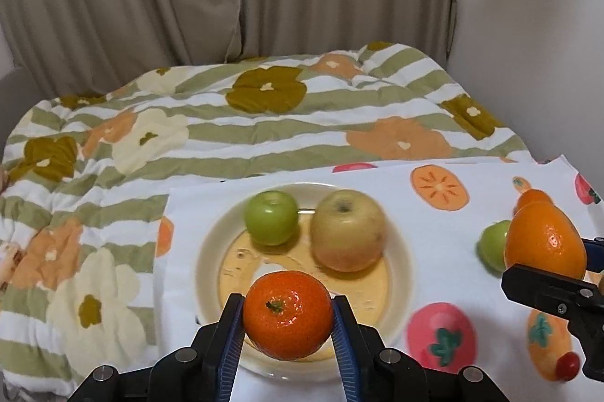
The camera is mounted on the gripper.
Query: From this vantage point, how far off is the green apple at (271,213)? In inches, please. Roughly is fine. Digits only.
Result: 10
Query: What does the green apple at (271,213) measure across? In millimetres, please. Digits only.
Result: 49
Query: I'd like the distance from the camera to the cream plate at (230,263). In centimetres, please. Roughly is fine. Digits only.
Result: 27
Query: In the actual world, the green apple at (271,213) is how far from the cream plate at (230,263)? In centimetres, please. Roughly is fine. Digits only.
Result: 7
